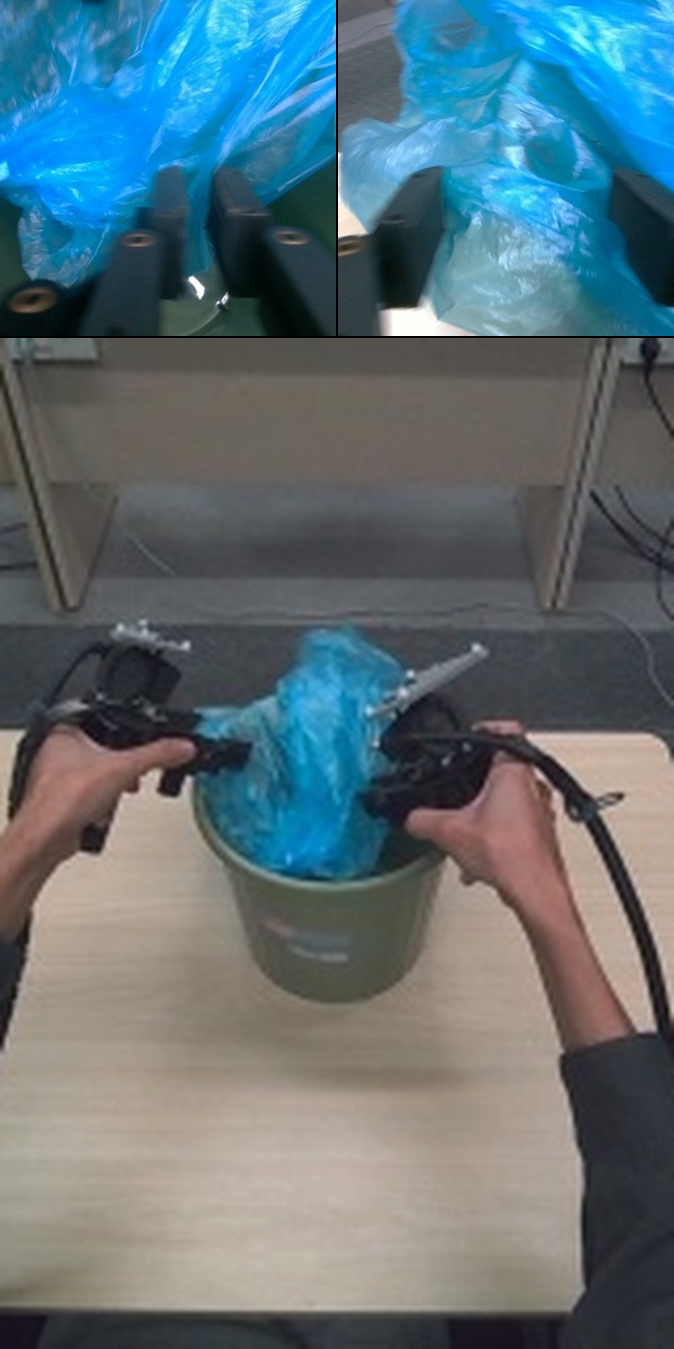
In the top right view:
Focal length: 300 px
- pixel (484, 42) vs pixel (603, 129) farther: Pixel (484, 42)
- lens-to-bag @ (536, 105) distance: 4.6 inches
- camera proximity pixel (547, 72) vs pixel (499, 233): Pixel (499, 233)
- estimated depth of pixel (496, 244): 3.8 inches
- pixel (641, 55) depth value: 4.7 inches
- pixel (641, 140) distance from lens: 4.3 inches
